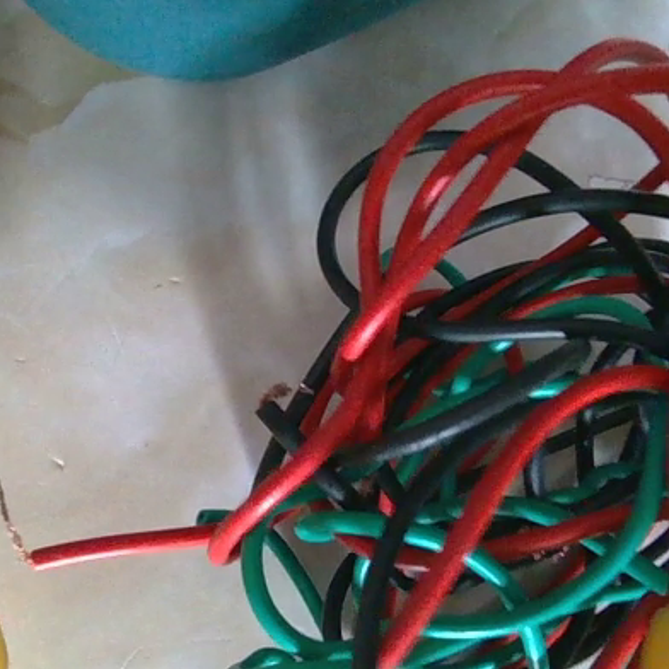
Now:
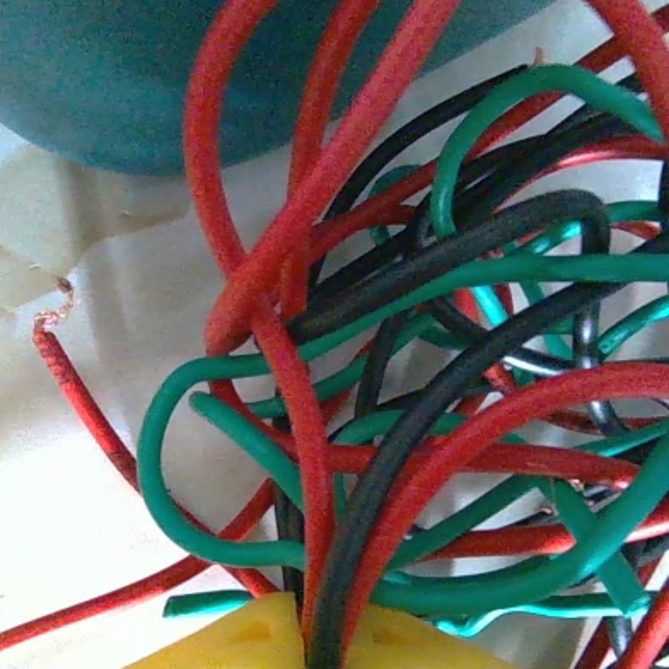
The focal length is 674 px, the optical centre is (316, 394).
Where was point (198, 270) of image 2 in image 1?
[182, 115]
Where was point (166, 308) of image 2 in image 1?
[155, 143]
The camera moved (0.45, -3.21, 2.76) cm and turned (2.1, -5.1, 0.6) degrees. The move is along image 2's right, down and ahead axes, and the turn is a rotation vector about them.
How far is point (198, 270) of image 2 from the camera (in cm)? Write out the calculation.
Same point in image 1: (182, 115)
Lens distortion: small
With the camera's turn undone = (182, 115) rotated by (-2.1, 5.1, -0.6) degrees = (242, 148)
Shift in y = 148 - 270 = -122 px
Pixels from centre = 148 - 394 = -246 px
Depth = (focal length * move down - pixels from centre * move ahead) / shift = (674 * (-3.21) - (-246) * 2.76) / (-122) = (-2163.54 - (-678.96)) / (-122) = -1484.58 / (-122) = 12.2 cm
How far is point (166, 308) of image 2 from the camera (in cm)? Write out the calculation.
Same point in image 1: (155, 143)
Lens distortion: small
With the camera's turn undone = (155, 143) rotated by (-2.1, 5.1, -0.6) degrees = (216, 176)
Shift in y = 176 - 308 = -132 px
Pixels from centre = 176 - 394 = -218 px
Depth = (focal length * move down - pixels from centre * move ahead) / shift = (674 * (-3.21) - (-218) * 2.76) / (-132) = (-2163.54 - (-601.68)) / (-132) = -1561.86 / (-132) = 11.8 cm
